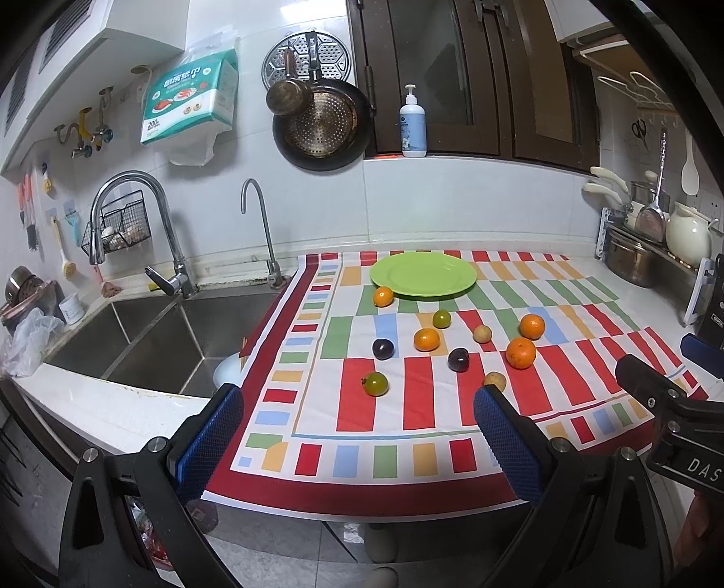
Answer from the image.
ok so the spot at pixel (x=500, y=365) and the spot at pixel (x=338, y=281), which one is further away from the camera in this shot
a: the spot at pixel (x=500, y=365)
b: the spot at pixel (x=338, y=281)
Answer: b: the spot at pixel (x=338, y=281)
depth from camera for the spot at pixel (x=271, y=83)
a: 93.1 centimetres
b: 46.8 centimetres
Answer: b: 46.8 centimetres
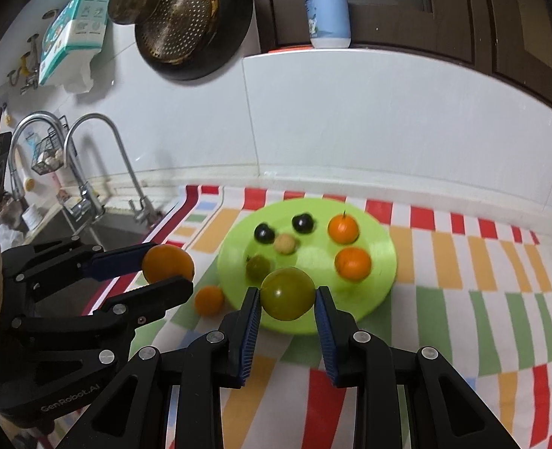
ok so the spot at pixel (x=116, y=237) and the spot at pixel (x=467, y=186), which one is further away from the camera in this shot
a: the spot at pixel (x=467, y=186)
b: the spot at pixel (x=116, y=237)
Answer: b: the spot at pixel (x=116, y=237)
depth from camera for the spot at pixel (x=360, y=57)
a: 10.6 centimetres
b: 23.1 centimetres
c: 50.4 centimetres
d: 110.1 centimetres
Answer: b: 23.1 centimetres
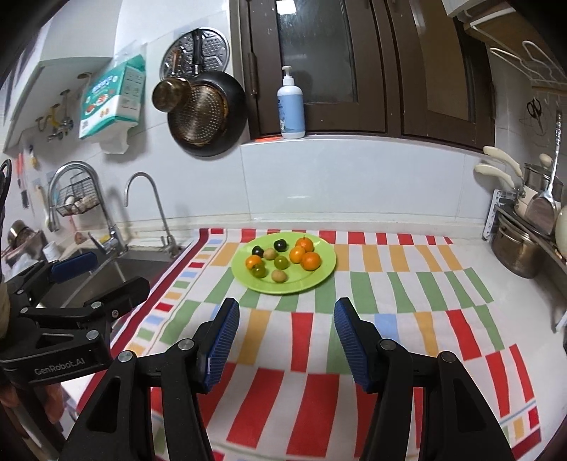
ok so the spot at pixel (x=419, y=364) and the spot at pixel (x=261, y=219), which one is further away from the camera in this shot
a: the spot at pixel (x=419, y=364)
b: the spot at pixel (x=261, y=219)
Answer: b: the spot at pixel (x=261, y=219)
depth from camera for the spot at pixel (x=347, y=230)
a: 54.5 centimetres
b: 224.1 centimetres
c: 454.5 centimetres
d: 110.5 centimetres
Answer: a: 54.5 centimetres
